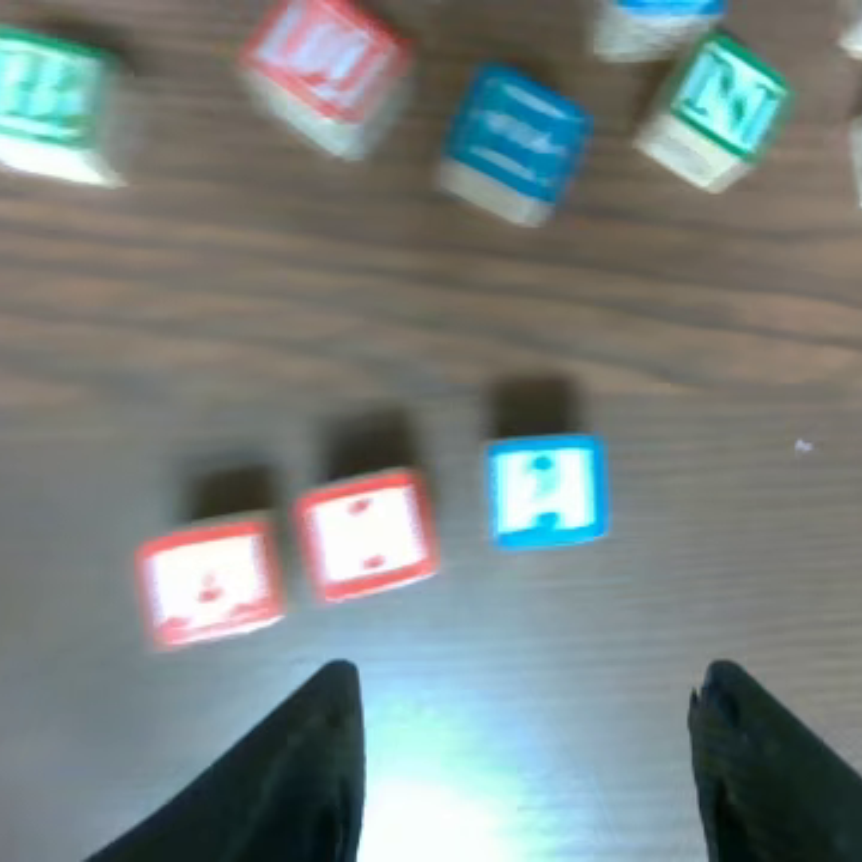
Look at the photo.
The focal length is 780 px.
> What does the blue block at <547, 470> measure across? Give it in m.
The blue block at <547, 470>: about 0.03 metres.
